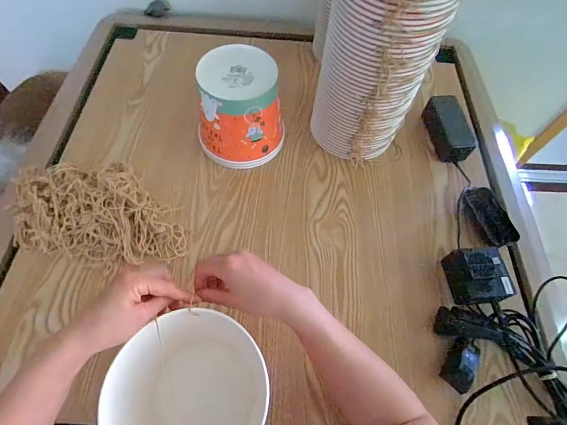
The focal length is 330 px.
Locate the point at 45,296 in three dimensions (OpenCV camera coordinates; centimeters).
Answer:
(-35.3, 12.4, 48.4)

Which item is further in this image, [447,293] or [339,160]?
[339,160]

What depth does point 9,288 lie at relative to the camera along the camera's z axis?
0.48 metres

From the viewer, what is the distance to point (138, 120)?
2.180ft

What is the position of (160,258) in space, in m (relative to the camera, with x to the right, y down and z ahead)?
(-0.193, 0.071, 0.516)

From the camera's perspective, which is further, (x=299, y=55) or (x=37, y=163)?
(x=299, y=55)

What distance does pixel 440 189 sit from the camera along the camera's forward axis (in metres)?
0.62

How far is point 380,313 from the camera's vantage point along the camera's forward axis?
19.86 inches

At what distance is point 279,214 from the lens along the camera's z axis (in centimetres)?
57.9

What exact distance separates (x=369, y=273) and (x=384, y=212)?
0.12 metres

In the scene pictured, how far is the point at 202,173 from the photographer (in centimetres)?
61.2

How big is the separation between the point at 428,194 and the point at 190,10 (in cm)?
74.6

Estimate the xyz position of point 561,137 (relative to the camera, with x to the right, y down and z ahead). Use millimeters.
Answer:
(1840, -499, 2252)

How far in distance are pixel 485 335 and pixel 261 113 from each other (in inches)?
18.50

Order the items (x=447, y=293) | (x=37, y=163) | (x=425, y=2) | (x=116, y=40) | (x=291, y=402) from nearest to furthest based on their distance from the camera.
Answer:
(x=425, y=2) < (x=291, y=402) < (x=447, y=293) < (x=37, y=163) < (x=116, y=40)

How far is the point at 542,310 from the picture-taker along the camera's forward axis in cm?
55.2

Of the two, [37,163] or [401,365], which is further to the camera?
[37,163]

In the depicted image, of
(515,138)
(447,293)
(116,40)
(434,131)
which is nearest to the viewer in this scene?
(447,293)

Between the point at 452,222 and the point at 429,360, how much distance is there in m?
0.24

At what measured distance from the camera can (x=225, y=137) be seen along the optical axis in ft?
1.85

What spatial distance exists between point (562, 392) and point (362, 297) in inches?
11.04

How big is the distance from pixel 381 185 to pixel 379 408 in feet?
1.21

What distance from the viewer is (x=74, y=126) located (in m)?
0.64
